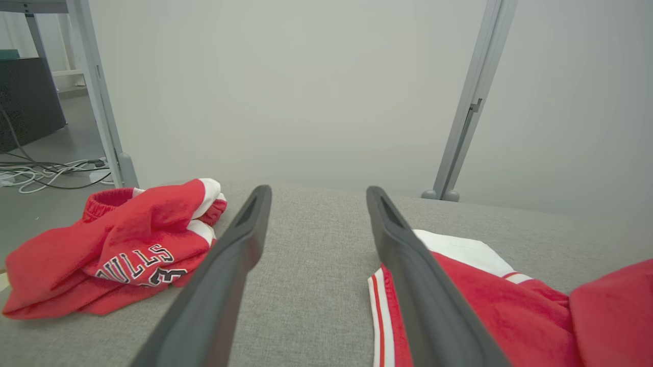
From the camera, how far is pixel (555, 123) (inches)?
23.9 in
Measured from the camera, is pixel (205, 129) farther than pixel (327, 235)?
Yes
How long would a straight line from pixel (555, 123) to pixel (111, 353) be (inches)?
35.0 in
For this image, is pixel (111, 353) less than 13 in away from the camera?
Yes
How far is pixel (468, 58) from pixel (205, 129) (inches)?
27.5 in
